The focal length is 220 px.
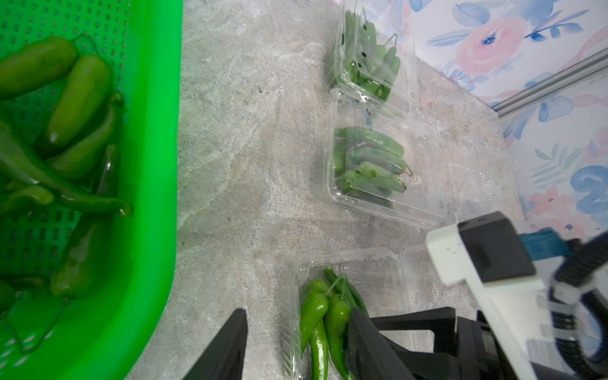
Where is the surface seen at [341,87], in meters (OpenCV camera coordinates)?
(0.043, -0.113, 0.258)

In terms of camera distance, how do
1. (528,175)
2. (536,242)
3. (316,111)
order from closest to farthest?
(536,242) → (316,111) → (528,175)

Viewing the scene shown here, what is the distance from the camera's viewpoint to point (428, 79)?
486 mm

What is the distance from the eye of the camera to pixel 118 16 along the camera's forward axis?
20.6 cm

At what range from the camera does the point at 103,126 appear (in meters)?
0.16

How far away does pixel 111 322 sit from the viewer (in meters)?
0.09

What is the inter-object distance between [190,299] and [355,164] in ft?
0.69

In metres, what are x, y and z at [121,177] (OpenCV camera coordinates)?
(-0.145, -0.009, 0.168)

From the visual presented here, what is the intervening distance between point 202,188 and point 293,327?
155 mm

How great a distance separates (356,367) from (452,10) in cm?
58.8

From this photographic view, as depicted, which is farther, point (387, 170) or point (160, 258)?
point (387, 170)

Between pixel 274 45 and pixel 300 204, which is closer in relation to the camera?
pixel 300 204

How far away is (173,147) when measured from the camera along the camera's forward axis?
0.374 feet

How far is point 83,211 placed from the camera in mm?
137

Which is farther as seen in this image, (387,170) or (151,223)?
(387,170)

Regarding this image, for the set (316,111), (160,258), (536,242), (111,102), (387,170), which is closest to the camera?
(160,258)

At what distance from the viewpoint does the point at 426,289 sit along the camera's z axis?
317mm

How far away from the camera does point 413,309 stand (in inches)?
11.63

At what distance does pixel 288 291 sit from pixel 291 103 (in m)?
0.21

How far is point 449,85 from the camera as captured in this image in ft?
1.74

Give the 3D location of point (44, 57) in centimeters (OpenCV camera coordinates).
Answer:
(-18.3, -8.8, 14.8)

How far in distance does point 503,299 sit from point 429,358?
0.06m

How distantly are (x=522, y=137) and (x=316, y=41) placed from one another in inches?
25.81
